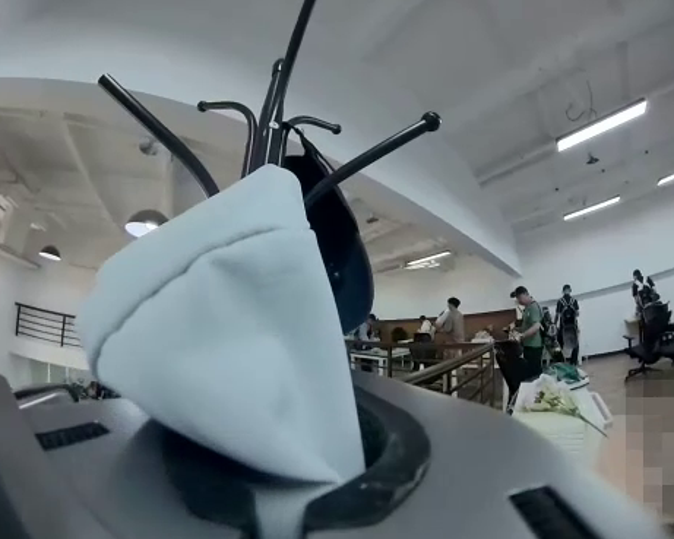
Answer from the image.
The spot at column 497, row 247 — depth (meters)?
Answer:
2.352 m.
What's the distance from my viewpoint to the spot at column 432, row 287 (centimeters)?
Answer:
389.4 cm.
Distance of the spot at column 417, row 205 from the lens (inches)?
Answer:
54.5 in.
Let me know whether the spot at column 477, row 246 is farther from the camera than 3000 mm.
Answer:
No.
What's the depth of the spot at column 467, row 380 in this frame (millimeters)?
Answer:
1821 mm.
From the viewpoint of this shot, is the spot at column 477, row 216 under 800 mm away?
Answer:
No.
